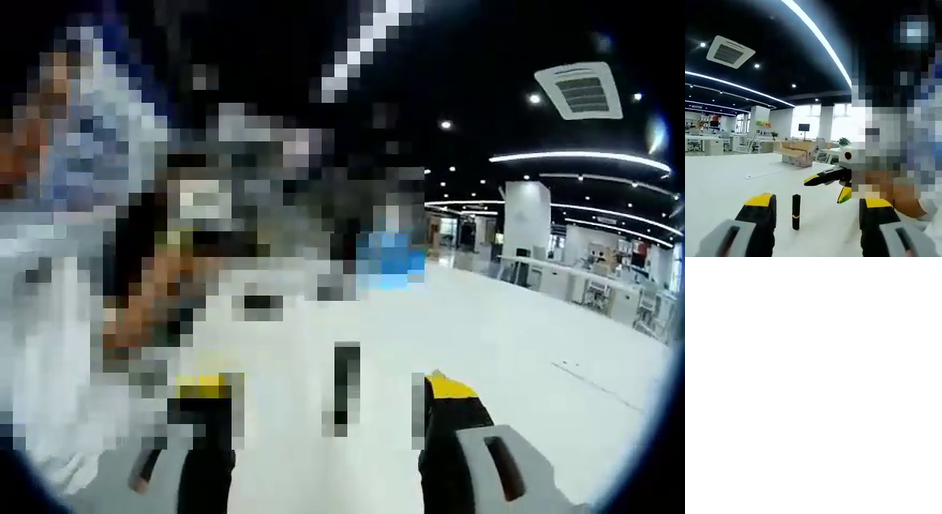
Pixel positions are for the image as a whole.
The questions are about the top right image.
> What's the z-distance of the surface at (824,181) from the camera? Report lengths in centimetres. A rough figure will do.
32
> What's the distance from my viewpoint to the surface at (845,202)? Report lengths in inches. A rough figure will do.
15
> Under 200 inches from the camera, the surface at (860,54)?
yes
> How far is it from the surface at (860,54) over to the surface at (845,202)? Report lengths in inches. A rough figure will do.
120
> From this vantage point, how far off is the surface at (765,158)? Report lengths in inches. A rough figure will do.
43
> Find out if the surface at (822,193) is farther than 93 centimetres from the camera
no
